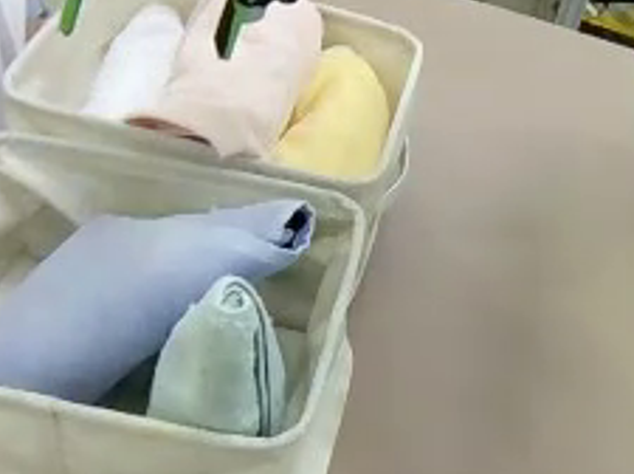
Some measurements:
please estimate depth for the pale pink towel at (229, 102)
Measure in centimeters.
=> Looks like 65.2cm.
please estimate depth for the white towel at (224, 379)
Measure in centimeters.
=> Looks like 51.2cm.
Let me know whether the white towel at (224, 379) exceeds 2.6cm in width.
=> Yes.
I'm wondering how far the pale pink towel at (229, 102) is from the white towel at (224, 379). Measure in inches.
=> Just about 9.2in.
